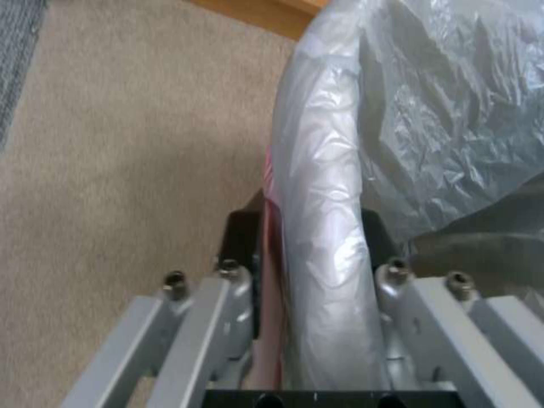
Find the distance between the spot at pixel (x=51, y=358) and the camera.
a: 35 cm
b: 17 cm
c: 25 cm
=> c
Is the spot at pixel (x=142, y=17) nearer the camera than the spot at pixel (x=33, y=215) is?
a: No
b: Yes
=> a
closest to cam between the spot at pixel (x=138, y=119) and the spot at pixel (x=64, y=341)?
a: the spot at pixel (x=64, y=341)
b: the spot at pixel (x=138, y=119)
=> a
